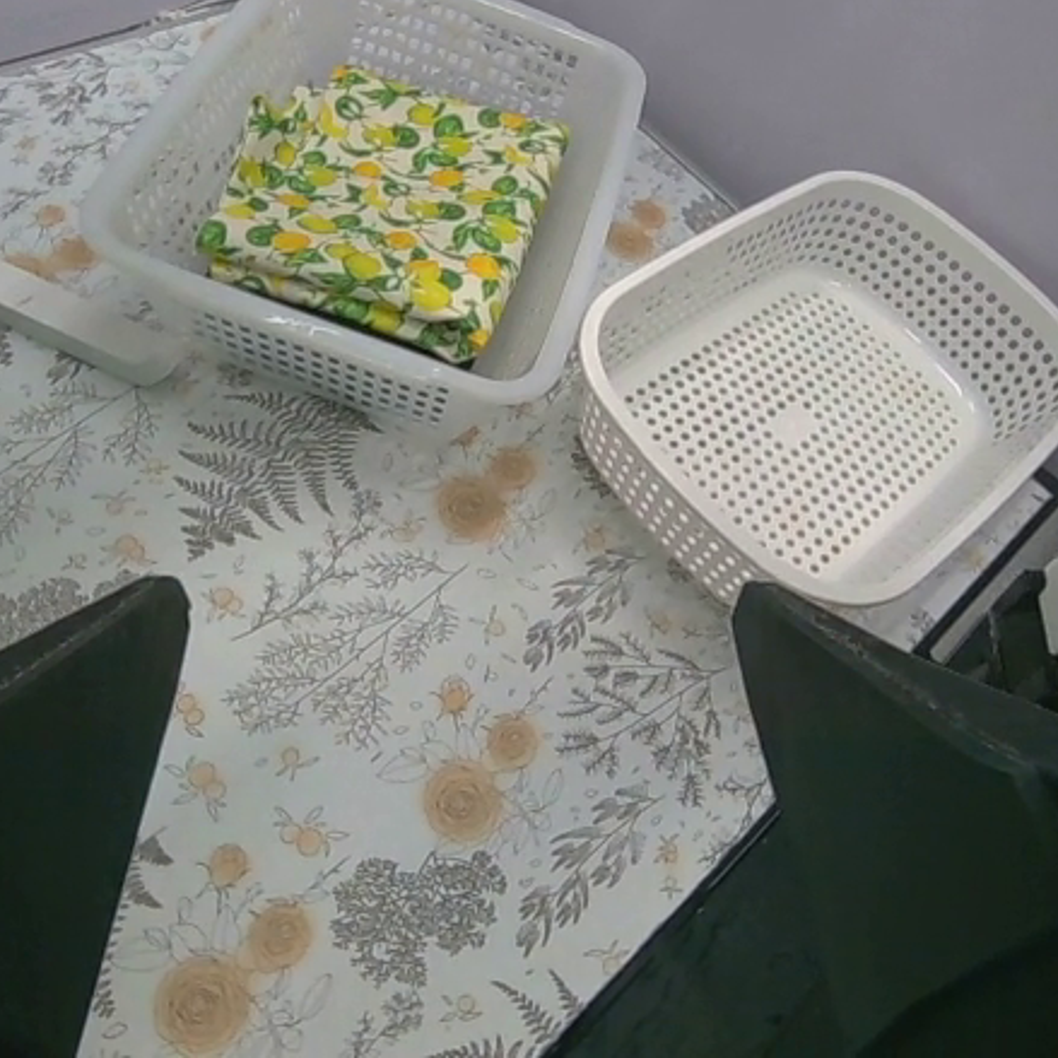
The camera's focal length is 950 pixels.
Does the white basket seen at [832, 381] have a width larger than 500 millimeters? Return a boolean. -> false
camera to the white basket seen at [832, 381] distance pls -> 68.6 centimeters
